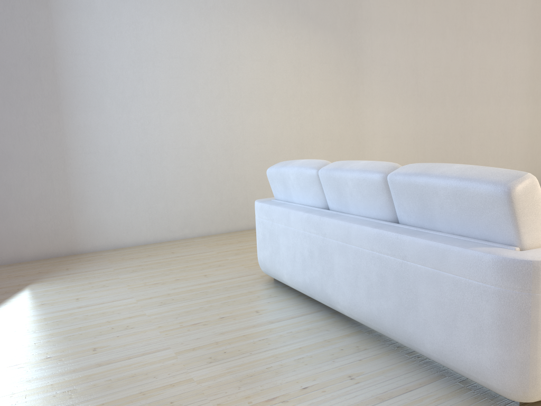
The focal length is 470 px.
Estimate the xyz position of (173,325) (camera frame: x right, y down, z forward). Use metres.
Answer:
(-0.54, 0.68, 2.60)

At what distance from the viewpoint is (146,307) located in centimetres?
290

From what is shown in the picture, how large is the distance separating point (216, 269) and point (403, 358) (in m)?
1.89

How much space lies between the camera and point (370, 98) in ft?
19.2

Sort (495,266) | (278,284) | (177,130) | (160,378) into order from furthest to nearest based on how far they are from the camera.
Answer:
(177,130)
(278,284)
(160,378)
(495,266)

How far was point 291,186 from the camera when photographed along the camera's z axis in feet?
9.77

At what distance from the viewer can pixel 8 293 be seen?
332 centimetres

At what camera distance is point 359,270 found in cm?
227

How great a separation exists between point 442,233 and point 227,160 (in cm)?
339

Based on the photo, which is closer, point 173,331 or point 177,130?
point 173,331

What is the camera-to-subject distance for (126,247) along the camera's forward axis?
183 inches

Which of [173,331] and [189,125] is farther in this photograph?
[189,125]

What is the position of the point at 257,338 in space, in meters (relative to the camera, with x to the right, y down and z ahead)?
(-0.07, 0.69, 2.37)

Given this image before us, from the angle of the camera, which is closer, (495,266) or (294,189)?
(495,266)

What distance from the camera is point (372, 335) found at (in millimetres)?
2342

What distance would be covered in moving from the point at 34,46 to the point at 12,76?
1.07ft

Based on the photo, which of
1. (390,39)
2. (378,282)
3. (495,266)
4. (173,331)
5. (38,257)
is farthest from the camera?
(390,39)

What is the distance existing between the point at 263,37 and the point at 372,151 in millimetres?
1983

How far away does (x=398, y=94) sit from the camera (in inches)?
238

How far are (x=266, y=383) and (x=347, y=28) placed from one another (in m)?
4.72

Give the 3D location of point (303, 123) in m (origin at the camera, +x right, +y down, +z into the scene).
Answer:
(0.38, -0.92, 5.44)

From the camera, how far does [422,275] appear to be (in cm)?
190

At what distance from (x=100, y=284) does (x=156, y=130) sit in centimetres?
181
